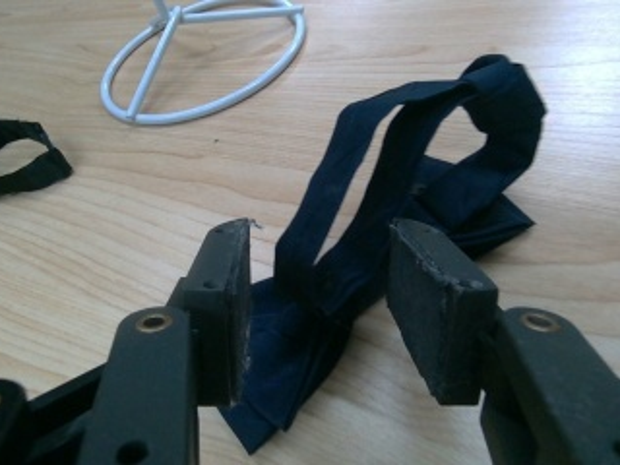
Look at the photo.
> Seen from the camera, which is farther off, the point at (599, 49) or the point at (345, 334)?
My answer is the point at (599, 49).
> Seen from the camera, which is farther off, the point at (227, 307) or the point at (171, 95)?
My answer is the point at (171, 95).
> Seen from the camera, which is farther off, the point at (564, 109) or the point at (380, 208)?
My answer is the point at (564, 109).
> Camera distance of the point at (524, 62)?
Close to 0.197 metres.
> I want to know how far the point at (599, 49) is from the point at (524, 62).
0.030 metres
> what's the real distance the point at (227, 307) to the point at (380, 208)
My estimate is 0.064 metres.
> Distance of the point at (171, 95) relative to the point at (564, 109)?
About 0.202 metres apart.
